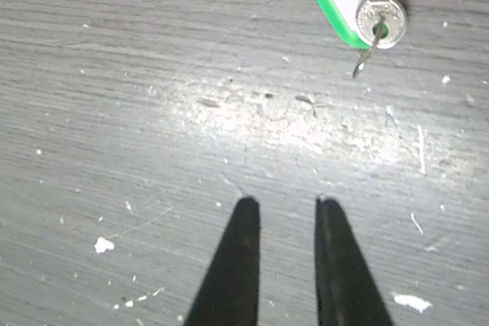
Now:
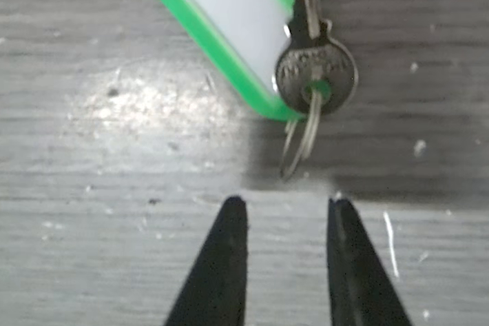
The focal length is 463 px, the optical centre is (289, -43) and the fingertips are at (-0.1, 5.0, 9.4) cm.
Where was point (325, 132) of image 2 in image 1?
[383, 61]
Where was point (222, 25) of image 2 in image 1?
out of view
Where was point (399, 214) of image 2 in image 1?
[428, 127]
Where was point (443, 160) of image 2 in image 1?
[460, 92]
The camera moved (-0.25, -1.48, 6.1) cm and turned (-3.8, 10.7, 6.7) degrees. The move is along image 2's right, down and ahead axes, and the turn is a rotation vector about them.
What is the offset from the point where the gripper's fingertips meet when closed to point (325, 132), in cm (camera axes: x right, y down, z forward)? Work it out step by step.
Match in image 1: (383, 61)
Lens distortion: small
With the camera's turn undone = (383, 61) rotated by (3.8, -10.7, -6.7) degrees = (304, 21)
Parallax in y = 21 - 132 = -111 px
Pixels from centre = 21 - (-43) = 64 px
Depth = (focal length × move down - pixels from centre × move ahead) / parallax = (463 × (-1.48) - 64 × 6.1) / (-111) = (-685.24 - 390.4) / (-111) = -1075.64 / (-111) = 9.7 cm
Right of the camera ≈ 0.8 cm
Down from the camera ≈ 3.4 cm
Offset = (right, down, depth) - fingertips = (0.8, 3.4, 9.7) - (-0.1, 5.0, 9.4) = (0.9, -1.6, 0.3) cm
Between the fingers? maybe
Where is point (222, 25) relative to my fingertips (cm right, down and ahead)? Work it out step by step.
Match in image 1: out of view, so can't triangulate
Depth by eye ≈ 9.4 cm
Right of the camera = (x - centre x) × depth / focal length = (222 - 289) × 9.4 / 463 = -1.4 cm
Down from the camera = (y - centre y) × depth / focal length = (25 - (-43)) × 9.4 / 463 = 1.4 cm
Offset = (right, down, depth) - fingertips = (-1.4, 1.4, 9.4) - (-0.1, 5.0, 9.4) = (-1.3, -3.6, 0.0) cm
Between the fingers? no
